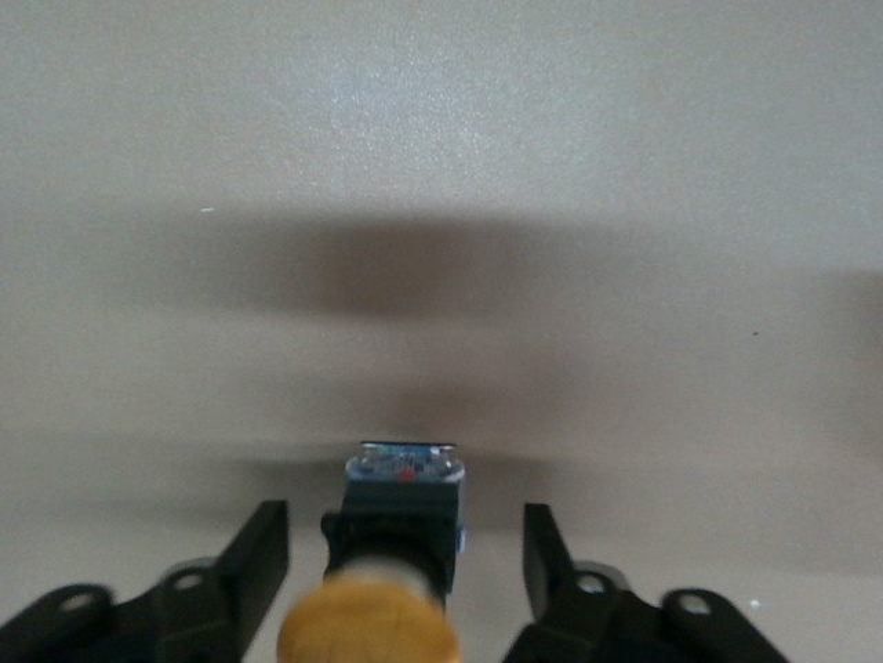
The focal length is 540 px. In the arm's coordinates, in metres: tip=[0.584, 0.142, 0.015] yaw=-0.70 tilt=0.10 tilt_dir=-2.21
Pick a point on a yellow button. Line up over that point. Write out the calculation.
Yellow button: pixel (367, 625)
Where the gripper would land: (412, 494)
Gap right in the image ≈ -0.005 m
Gap up in the image ≈ 0.021 m (measured parallel to the ground, though from here the point appears below the landing spot)
Image right, in the arm's axes = (cos(yaw), sin(yaw)) = (cos(-0.70), sin(-0.70)) = (0.765, -0.644)
Image up, in the arm's axes = (-sin(yaw), cos(yaw)) = (0.644, 0.765)
Move = gap right * image right + gap up * image up = -0.005 * (0.765, -0.644) + 0.021 * (0.644, 0.765) = (0.010, 0.019) m
Target = tip + move = (0.584, 0.142) + (0.010, 0.019) = (0.594, 0.161) m
Distance to move = sqrt(0.010^2 + 0.019^2) = 0.021 m
Lined up to begin with (within 0.02 m)? 0.021 >= 0.02, so no
